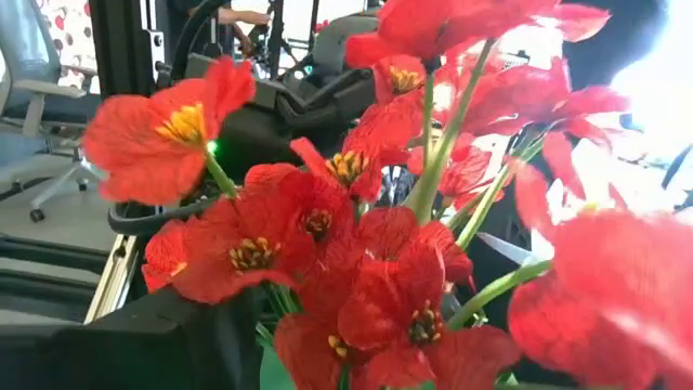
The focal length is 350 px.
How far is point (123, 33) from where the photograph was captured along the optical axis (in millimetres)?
268

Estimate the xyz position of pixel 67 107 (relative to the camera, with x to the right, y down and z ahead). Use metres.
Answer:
(-1.382, -0.414, 1.729)

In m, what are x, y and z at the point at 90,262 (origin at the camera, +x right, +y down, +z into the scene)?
(-0.310, 0.088, 0.423)

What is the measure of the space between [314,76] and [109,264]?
0.912 ft

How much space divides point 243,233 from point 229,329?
2.0 centimetres

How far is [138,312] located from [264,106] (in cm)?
15.4

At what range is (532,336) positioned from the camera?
0.06 meters

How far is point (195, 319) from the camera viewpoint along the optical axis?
0.06 metres

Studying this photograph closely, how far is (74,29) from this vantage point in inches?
97.16

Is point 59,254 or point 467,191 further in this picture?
point 59,254

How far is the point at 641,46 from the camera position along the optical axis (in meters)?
0.27

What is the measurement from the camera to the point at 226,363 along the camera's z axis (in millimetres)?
74

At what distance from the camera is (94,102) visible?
1826 mm

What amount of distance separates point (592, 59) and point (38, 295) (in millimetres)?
591

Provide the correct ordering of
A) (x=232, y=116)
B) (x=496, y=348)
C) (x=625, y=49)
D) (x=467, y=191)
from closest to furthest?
(x=496, y=348) → (x=467, y=191) → (x=232, y=116) → (x=625, y=49)

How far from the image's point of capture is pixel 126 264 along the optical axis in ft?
1.11

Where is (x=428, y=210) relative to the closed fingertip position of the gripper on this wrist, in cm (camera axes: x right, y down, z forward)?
(1.0, -1.4, -2.2)

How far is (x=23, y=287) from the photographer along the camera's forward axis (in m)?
0.38

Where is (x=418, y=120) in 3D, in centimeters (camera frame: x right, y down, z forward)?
(1.9, -1.8, 8.9)

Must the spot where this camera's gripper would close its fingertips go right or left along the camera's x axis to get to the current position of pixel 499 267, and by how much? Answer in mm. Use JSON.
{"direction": "right", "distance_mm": 30}

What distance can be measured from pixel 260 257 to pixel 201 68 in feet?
0.48

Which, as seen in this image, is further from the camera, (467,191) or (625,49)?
(625,49)

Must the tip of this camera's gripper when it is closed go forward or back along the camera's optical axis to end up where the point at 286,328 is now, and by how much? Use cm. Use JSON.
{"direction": "back", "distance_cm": 3.5}

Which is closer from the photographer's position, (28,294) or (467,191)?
(467,191)

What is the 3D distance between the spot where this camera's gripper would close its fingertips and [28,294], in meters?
0.46

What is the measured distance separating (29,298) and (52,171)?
237.6cm

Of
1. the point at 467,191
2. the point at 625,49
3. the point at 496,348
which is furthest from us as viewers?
the point at 625,49
